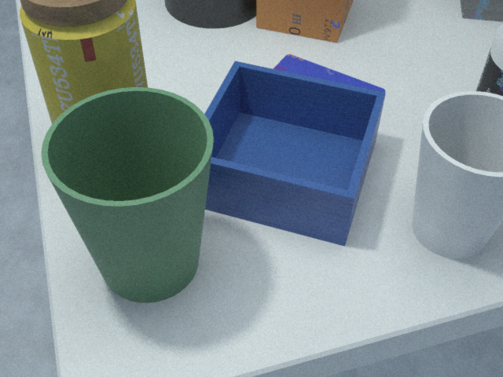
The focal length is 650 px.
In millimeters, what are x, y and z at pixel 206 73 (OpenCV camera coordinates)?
(-35, -90, 504)

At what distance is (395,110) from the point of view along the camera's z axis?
0.477 metres

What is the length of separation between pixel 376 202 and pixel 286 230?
0.207 ft

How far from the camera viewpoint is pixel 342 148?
1.462ft

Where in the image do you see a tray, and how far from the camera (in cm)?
[292, 144], 44.7 cm

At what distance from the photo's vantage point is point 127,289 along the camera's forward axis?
1.161 feet

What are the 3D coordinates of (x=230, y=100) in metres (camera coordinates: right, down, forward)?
(-0.014, -0.060, 0.438)

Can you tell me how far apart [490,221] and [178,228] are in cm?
17.1

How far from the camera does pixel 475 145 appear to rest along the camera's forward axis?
38.3 centimetres

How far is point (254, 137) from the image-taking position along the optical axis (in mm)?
452

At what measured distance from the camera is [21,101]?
56.93 inches

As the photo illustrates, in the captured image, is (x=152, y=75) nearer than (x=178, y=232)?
No

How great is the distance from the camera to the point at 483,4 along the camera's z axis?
544mm

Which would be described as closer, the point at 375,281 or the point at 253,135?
the point at 375,281

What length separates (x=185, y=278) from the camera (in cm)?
36.4

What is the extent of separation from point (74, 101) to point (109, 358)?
0.146 meters

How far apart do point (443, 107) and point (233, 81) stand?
0.142 m
